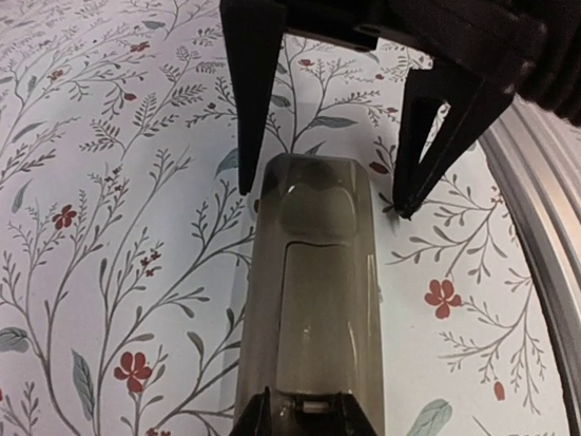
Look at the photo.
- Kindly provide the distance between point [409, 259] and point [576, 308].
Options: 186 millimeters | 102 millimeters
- 102 millimeters
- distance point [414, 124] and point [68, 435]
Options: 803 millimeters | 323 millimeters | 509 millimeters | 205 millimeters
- 205 millimeters
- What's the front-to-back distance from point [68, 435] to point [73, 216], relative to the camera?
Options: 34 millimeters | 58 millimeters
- 58 millimeters
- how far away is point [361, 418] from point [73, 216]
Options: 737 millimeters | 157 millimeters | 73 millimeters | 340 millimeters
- 157 millimeters
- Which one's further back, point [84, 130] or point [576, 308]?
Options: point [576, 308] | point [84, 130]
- point [84, 130]
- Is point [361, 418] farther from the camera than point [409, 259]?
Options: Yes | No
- No
